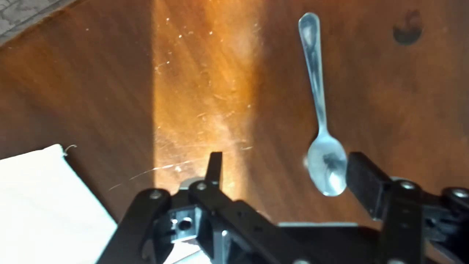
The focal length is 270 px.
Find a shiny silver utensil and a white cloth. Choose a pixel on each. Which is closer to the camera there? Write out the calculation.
Shiny silver utensil: at (326, 158), depth ≈ 20.3 cm
White cloth: at (57, 224), depth ≈ 23.4 cm
Depths: 20.3 < 23.4
Closer: shiny silver utensil
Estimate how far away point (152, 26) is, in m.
0.18
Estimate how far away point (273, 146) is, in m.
0.21
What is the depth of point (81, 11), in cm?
18.0
